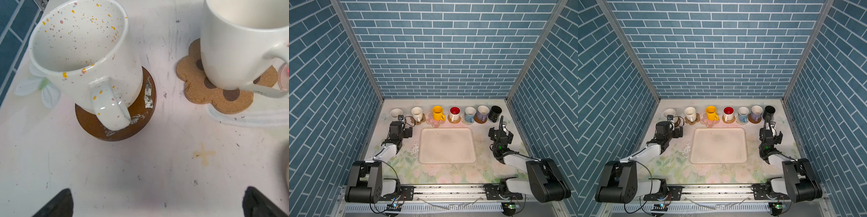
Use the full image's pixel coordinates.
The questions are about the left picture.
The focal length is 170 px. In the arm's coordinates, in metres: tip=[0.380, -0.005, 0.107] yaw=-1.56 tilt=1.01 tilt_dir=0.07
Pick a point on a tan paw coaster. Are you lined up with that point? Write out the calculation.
Tan paw coaster: pixel (210, 92)
Going straight down, the gripper lands at: (168, 193)
Gap right in the picture: about 0.057 m
Gap up in the picture: about 0.105 m
Picture right, in the arm's axes = (cos(yaw), sin(yaw)) = (cos(-1.56), sin(-1.56)) = (0.011, -1.000)
Picture up, in the arm's axes = (-sin(yaw), cos(yaw)) = (1.000, 0.011)
Move = gap right * picture right + gap up * picture up = 0.057 * (0.011, -1.000) + 0.105 * (1.000, 0.011) = (0.106, -0.056) m
Goal = tip + move = (0.380, -0.005) + (0.106, -0.056) = (0.486, -0.061) m
Length of the move = sqrt(0.106^2 + (-0.056)^2) = 0.120 m
Lined up (within 0.02 m)? 0.120 >= 0.02, so no
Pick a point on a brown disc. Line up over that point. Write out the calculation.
Brown disc: pixel (143, 107)
Going straight down, the gripper lands at: (168, 193)
Gap right in the picture: about -0.027 m
Gap up in the picture: about 0.086 m
Picture right, in the arm's axes = (cos(yaw), sin(yaw)) = (cos(-1.56), sin(-1.56)) = (0.011, -1.000)
Picture up, in the arm's axes = (-sin(yaw), cos(yaw)) = (1.000, 0.011)
Move = gap right * picture right + gap up * picture up = -0.027 * (0.011, -1.000) + 0.086 * (1.000, 0.011) = (0.086, 0.028) m
Goal = tip + move = (0.380, -0.005) + (0.086, 0.028) = (0.466, 0.023) m
Length of the move = sqrt(0.086^2 + 0.028^2) = 0.090 m
Lined up before the move (within 0.02 m)? 0.090 >= 0.02, so no
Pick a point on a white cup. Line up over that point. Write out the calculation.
White cup: pixel (251, 33)
Going straight down, the gripper lands at: (168, 193)
Gap right in the picture: about 0.069 m
Gap up in the picture: about 0.093 m
Picture right, in the arm's axes = (cos(yaw), sin(yaw)) = (cos(-1.56), sin(-1.56)) = (0.011, -1.000)
Picture up, in the arm's axes = (-sin(yaw), cos(yaw)) = (1.000, 0.011)
Move = gap right * picture right + gap up * picture up = 0.069 * (0.011, -1.000) + 0.093 * (1.000, 0.011) = (0.094, -0.068) m
Goal = tip + move = (0.380, -0.005) + (0.094, -0.068) = (0.474, -0.073) m
Length of the move = sqrt(0.094^2 + (-0.068)^2) = 0.116 m
Lined up before the move (within 0.02 m)? 0.116 >= 0.02, so no
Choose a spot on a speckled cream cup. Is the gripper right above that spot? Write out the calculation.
Speckled cream cup: pixel (82, 43)
Going straight down, the gripper lands at: (168, 193)
Gap right in the picture: about -0.092 m
Gap up in the picture: about 0.141 m
Picture right, in the arm's axes = (cos(yaw), sin(yaw)) = (cos(-1.56), sin(-1.56)) = (0.011, -1.000)
Picture up, in the arm's axes = (-sin(yaw), cos(yaw)) = (1.000, 0.011)
Move = gap right * picture right + gap up * picture up = -0.092 * (0.011, -1.000) + 0.141 * (1.000, 0.011) = (0.140, 0.094) m
Goal = tip + move = (0.380, -0.005) + (0.140, 0.094) = (0.520, 0.089) m
Length of the move = sqrt(0.140^2 + 0.094^2) = 0.169 m
Lined up (within 0.02 m)? 0.169 >= 0.02, so no
